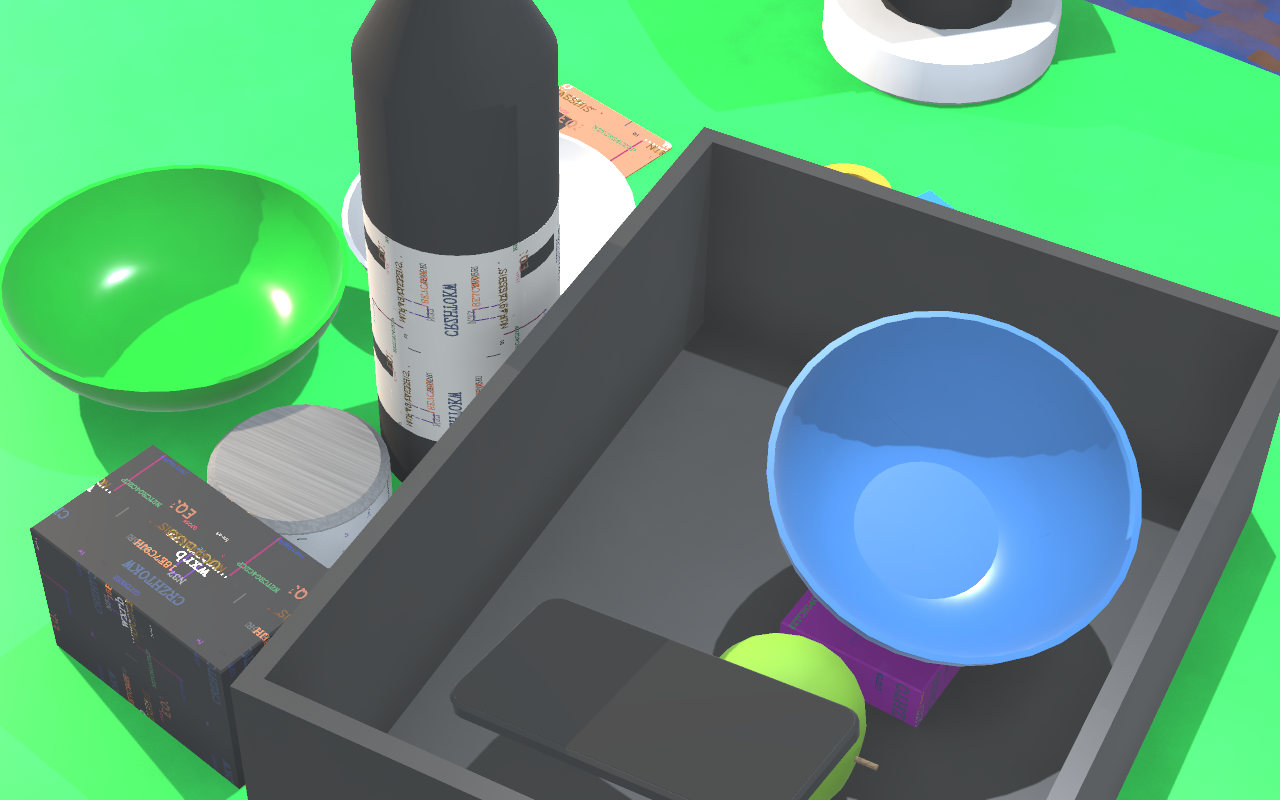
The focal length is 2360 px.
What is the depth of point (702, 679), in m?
0.945
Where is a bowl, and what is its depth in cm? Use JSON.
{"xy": [953, 488], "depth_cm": 106.9}
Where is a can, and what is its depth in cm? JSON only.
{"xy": [305, 475], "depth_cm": 109.0}
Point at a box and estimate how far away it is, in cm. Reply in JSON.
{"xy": [169, 595], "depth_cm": 97.9}
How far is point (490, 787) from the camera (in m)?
0.858
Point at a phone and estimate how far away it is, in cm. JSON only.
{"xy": [652, 710], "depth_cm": 93.3}
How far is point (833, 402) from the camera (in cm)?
105.1
